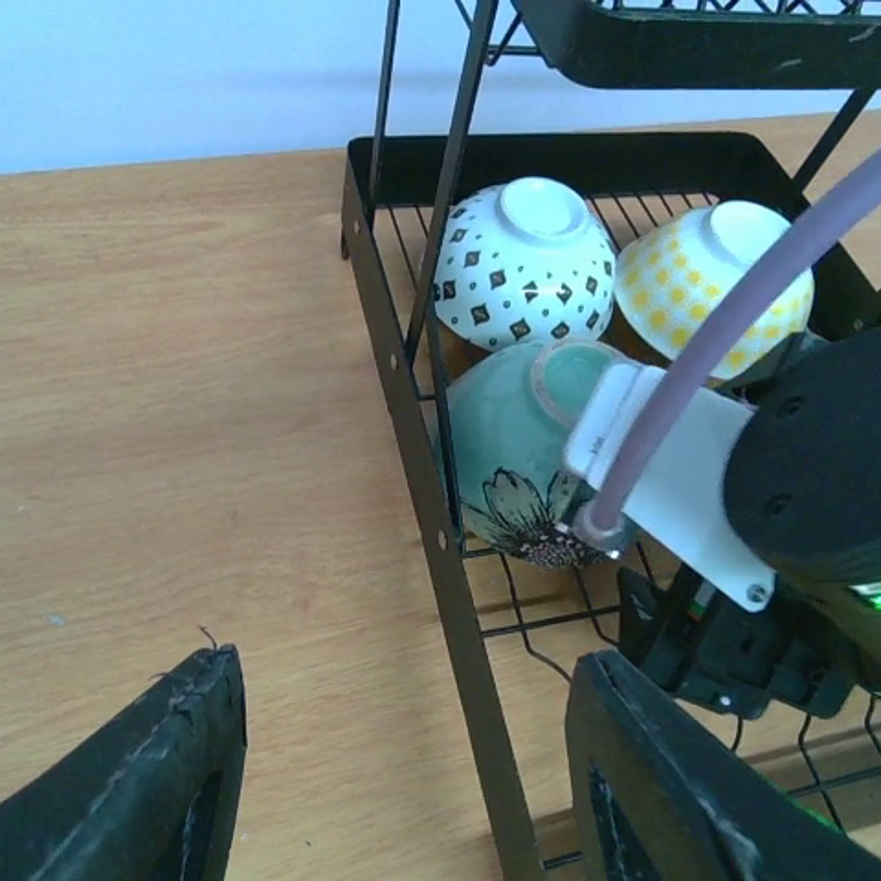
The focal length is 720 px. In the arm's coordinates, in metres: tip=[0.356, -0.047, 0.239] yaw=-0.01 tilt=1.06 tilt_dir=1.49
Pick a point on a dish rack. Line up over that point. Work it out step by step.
Dish rack: pixel (870, 769)
Spot straight below the gripper: (327, 846)
Error right in the picture ~ 0.241 m
Error up in the picture ~ 0.036 m
Picture right, in the arm's axes = (cos(yaw), sin(yaw)) = (cos(-0.01), sin(-0.01)) = (1.000, -0.010)
Picture up, in the arm's axes = (-sin(yaw), cos(yaw)) = (0.010, 1.000)
Move = error right * picture right + error up * picture up = 0.241 * (1.000, -0.010) + 0.036 * (0.010, 1.000) = (0.241, 0.034) m
Goal = tip + move = (0.356, -0.047) + (0.241, 0.034) = (0.597, -0.013) m
Distance to move = sqrt(0.241**2 + 0.034**2) = 0.243 m
Lined up to begin with (within 0.02 m)? 0.243 >= 0.02, so no
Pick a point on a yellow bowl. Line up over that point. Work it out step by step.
Yellow bowl: pixel (674, 274)
Spot straight below the gripper: (327, 846)
Error right in the picture ~ 0.170 m
Error up in the picture ~ 0.279 m
Picture right, in the arm's axes = (cos(yaw), sin(yaw)) = (cos(-0.01), sin(-0.01)) = (1.000, -0.010)
Picture up, in the arm's axes = (-sin(yaw), cos(yaw)) = (0.010, 1.000)
Move = error right * picture right + error up * picture up = 0.170 * (1.000, -0.010) + 0.279 * (0.010, 1.000) = (0.173, 0.277) m
Goal = tip + move = (0.356, -0.047) + (0.173, 0.277) = (0.529, 0.230) m
Distance to move = sqrt(0.173**2 + 0.277**2) = 0.327 m
Lined up to begin with (within 0.02 m)? 0.327 >= 0.02, so no
